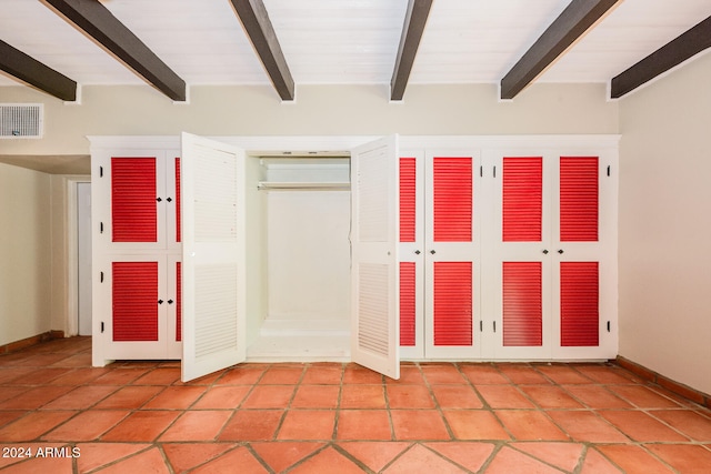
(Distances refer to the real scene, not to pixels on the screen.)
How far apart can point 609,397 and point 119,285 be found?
443 cm

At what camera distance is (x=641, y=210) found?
9.74ft

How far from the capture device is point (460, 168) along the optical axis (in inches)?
127

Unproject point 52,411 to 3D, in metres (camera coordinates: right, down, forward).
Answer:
(-2.19, 1.26, 2.36)

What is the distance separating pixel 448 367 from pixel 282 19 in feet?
10.6

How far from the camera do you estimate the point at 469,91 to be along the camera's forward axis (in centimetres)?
329

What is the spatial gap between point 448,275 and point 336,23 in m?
2.37

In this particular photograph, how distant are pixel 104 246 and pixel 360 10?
3143 millimetres

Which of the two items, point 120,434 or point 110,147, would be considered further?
point 110,147

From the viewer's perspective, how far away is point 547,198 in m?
3.20

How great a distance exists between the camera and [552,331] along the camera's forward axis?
322 centimetres

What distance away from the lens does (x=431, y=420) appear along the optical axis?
2.23 meters

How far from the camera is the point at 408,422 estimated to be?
2199mm

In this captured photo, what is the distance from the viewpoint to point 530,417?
226 cm

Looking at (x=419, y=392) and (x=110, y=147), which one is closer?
(x=419, y=392)

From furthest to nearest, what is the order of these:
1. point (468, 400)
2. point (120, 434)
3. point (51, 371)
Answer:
point (51, 371), point (468, 400), point (120, 434)

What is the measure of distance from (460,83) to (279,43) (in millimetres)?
1797

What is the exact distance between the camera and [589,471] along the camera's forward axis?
1.75 m

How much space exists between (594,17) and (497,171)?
1.40 metres

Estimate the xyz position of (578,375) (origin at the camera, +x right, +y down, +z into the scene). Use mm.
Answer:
(2020, 1260, 2955)

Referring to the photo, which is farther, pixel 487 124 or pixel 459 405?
pixel 487 124

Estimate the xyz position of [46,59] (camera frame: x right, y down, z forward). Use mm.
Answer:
(-2704, -1554, 2848)

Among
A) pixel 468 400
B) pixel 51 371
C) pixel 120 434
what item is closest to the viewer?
pixel 120 434
